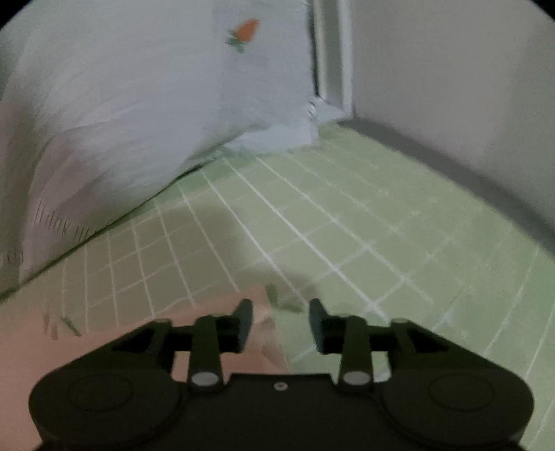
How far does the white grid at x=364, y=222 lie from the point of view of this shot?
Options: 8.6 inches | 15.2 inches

8.6 inches

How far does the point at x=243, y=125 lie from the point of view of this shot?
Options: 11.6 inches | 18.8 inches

11.6 inches

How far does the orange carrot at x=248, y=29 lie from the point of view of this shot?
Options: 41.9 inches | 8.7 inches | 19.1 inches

8.7 inches

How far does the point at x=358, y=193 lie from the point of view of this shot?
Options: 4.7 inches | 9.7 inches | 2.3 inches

9.7 inches

